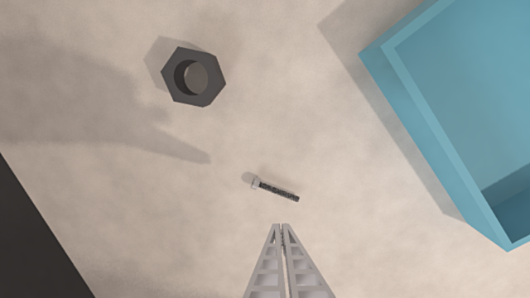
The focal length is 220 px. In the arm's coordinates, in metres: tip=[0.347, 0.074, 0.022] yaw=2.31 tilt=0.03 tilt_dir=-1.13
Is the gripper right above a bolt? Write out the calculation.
Bolt: pixel (273, 189)
Spot straight below the gripper: (277, 183)
Offset right in the picture ≈ -0.003 m
Offset up in the picture ≈ -0.002 m
Picture right, in the arm's axes = (cos(yaw), sin(yaw)) = (cos(2.31), sin(2.31)) = (-0.674, 0.739)
Picture up, in the arm's axes = (-sin(yaw), cos(yaw)) = (-0.739, -0.674)
Move = offset right * picture right + offset up * picture up = -0.003 * (-0.674, 0.739) + (-0.002) * (-0.739, -0.674) = (0.004, -0.001) m
Target = tip + move = (0.347, 0.074) + (0.004, -0.001) = (0.351, 0.073) m
Length of the move = sqrt(0.004^2 + (-0.001)^2) = 0.004 m
Lined up (within 0.02 m)? 0.004 < 0.02, so yes
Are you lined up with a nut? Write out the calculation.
Nut: pixel (177, 77)
Spot straight below the gripper: (277, 183)
Offset right in the picture ≈ -0.077 m
Offset up in the picture ≈ 0.094 m
Picture right, in the arm's axes = (cos(yaw), sin(yaw)) = (cos(2.31), sin(2.31)) = (-0.674, 0.739)
Picture up, in the arm's axes = (-sin(yaw), cos(yaw)) = (-0.739, -0.674)
Move = offset right * picture right + offset up * picture up = -0.077 * (-0.674, 0.739) + 0.094 * (-0.739, -0.674) = (-0.018, -0.120) m
Target = tip + move = (0.347, 0.074) + (-0.018, -0.120) = (0.329, -0.046) m
Length of the move = sqrt((-0.018)^2 + (-0.120)^2) = 0.121 m
Lined up (within 0.02 m)? 0.121 >= 0.02, so no
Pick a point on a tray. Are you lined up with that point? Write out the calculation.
Tray: pixel (468, 103)
Spot straight below the gripper: (277, 183)
Offset right in the picture ≈ 0.151 m
Offset up in the picture ≈ 0.074 m
Picture right, in the arm's axes = (cos(yaw), sin(yaw)) = (cos(2.31), sin(2.31)) = (-0.674, 0.739)
Picture up, in the arm's axes = (-sin(yaw), cos(yaw)) = (-0.739, -0.674)
Move = offset right * picture right + offset up * picture up = 0.151 * (-0.674, 0.739) + 0.074 * (-0.739, -0.674) = (-0.156, 0.062) m
Target = tip + move = (0.347, 0.074) + (-0.156, 0.062) = (0.191, 0.136) m
Length of the move = sqrt((-0.156)^2 + 0.062^2) = 0.168 m
Lined up (within 0.02 m)? 0.168 >= 0.02, so no
